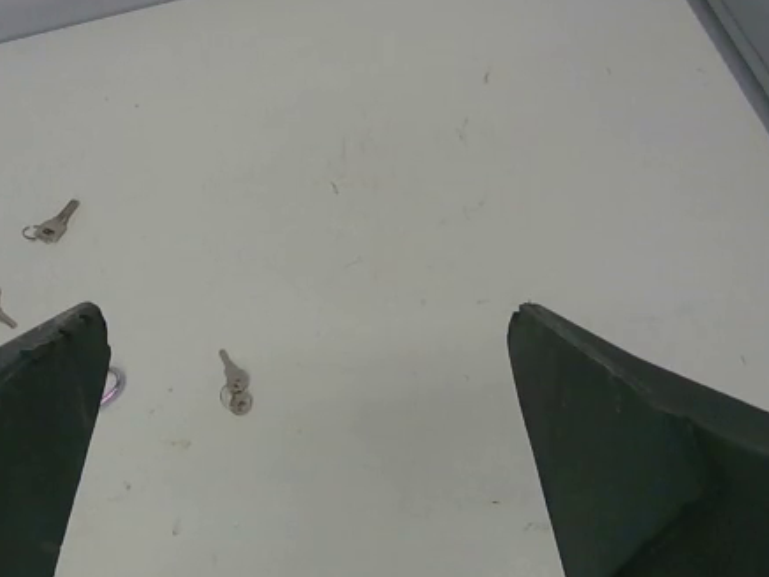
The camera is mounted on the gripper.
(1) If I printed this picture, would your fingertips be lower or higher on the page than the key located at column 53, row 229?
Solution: The fingertips are lower in the picture.
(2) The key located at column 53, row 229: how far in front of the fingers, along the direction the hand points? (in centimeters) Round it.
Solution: Depth-wise, along the approach, the key located at column 53, row 229 lies in front of the fingers by 26 cm.
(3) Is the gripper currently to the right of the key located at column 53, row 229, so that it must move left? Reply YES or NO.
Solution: YES
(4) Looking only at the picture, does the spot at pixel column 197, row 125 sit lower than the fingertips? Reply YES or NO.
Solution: NO.
